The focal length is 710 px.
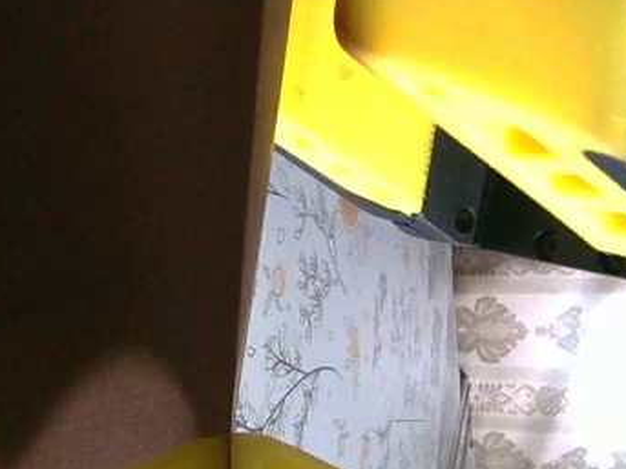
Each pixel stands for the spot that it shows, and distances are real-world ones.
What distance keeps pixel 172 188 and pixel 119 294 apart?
1.7 cm

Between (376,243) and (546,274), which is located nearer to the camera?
(376,243)

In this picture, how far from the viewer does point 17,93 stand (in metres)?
0.091

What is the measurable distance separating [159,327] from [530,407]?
671mm

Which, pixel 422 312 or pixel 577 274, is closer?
pixel 422 312

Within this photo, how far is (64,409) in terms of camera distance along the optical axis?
9.7cm

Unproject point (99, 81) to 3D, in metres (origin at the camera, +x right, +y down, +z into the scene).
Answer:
(-0.030, -0.022, 0.096)

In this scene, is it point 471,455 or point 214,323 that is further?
point 471,455

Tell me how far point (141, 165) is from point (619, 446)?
2.328ft

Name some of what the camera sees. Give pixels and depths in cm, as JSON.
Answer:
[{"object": "paper", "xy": [84, 103], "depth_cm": 9.6}]

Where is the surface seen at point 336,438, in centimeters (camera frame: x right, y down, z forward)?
(0.8, 7.3, 26.0)

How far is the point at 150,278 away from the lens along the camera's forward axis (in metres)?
0.102

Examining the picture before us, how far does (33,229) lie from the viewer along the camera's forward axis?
0.094m

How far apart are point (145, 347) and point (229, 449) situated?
0.99 inches

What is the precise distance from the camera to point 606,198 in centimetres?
10.1

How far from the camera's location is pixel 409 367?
1.368 feet

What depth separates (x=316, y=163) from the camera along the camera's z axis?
15.6 cm

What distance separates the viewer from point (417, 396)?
1.424 feet
